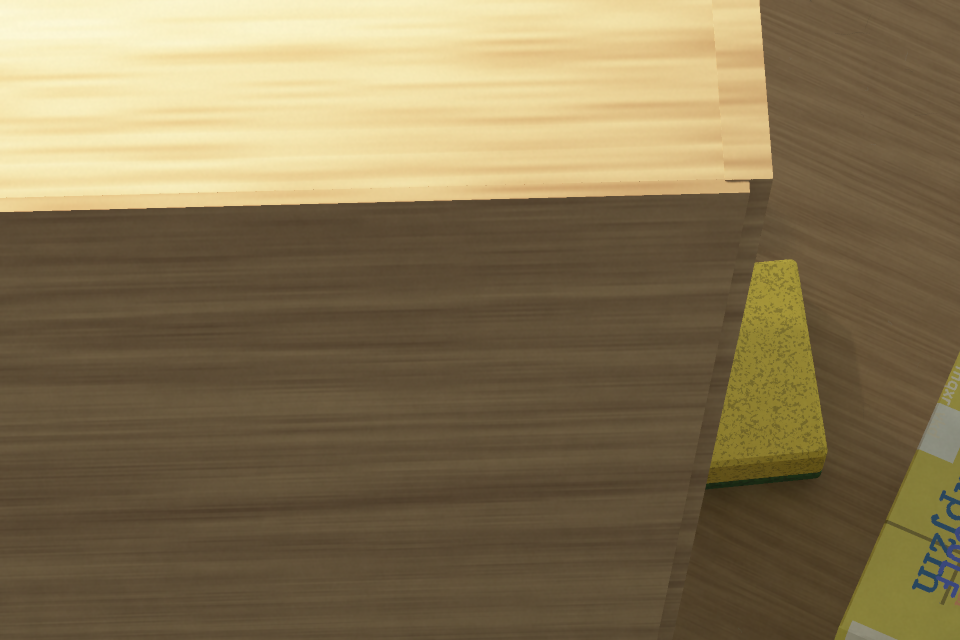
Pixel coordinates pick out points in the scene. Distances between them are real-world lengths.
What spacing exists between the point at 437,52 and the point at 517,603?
1.050 feet

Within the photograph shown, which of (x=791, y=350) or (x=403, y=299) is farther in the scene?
(x=791, y=350)

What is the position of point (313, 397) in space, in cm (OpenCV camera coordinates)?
(-4.8, 2.2, 109.1)

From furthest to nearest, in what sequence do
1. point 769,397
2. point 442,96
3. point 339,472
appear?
point 769,397 > point 339,472 > point 442,96

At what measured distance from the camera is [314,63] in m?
0.99

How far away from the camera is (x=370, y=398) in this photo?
109.4cm

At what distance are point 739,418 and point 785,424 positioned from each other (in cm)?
1.9

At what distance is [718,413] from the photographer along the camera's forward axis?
112.4 centimetres

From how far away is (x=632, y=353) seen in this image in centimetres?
107.1

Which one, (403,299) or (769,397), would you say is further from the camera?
(769,397)

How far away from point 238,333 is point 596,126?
0.13 m

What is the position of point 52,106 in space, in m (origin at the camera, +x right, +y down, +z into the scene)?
(-0.110, -0.055, 0.981)

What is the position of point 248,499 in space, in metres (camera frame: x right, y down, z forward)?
(-0.071, 0.055, 1.164)

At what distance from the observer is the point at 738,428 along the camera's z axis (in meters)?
1.54

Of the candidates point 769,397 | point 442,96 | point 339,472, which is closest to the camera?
point 442,96

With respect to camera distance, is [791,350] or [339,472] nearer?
[339,472]

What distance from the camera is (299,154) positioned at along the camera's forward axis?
977 mm

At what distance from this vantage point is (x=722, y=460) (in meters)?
1.53

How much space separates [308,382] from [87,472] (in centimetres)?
9.4

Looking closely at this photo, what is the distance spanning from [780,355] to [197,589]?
386 mm

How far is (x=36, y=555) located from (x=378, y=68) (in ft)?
0.92

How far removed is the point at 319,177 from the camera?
3.198 ft

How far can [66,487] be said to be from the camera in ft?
3.77
